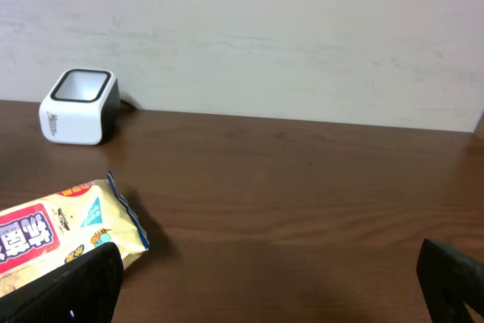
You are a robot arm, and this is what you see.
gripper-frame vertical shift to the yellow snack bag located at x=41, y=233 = 7.7 centimeters down
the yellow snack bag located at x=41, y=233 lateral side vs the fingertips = left
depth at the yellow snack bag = 23.2 centimeters
